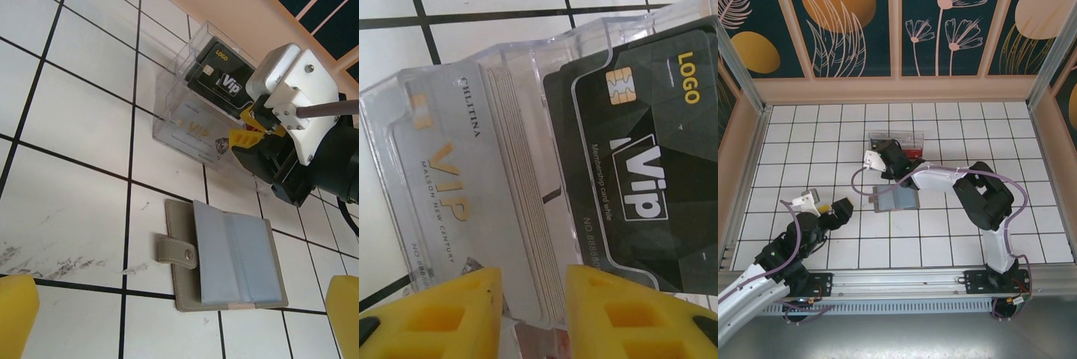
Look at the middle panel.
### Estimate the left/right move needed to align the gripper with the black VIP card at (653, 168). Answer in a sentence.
The off-center distance of the black VIP card at (653, 168) from the gripper centerline is 3.3cm right.

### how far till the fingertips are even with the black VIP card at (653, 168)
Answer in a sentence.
In the pointing direction, the distance still to close between the jaws and the black VIP card at (653, 168) is 1.4cm.

